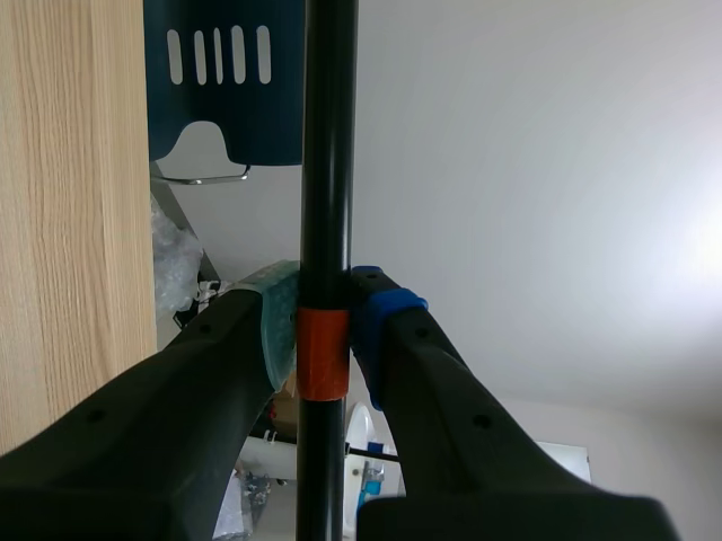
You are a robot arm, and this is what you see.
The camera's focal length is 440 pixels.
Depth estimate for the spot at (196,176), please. Estimated at 137.1 cm.
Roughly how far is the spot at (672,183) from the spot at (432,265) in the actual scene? Straight line: 73.7 cm.
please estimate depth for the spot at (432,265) Looks like 155.4 cm.
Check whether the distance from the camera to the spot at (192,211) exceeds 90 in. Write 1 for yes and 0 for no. 0
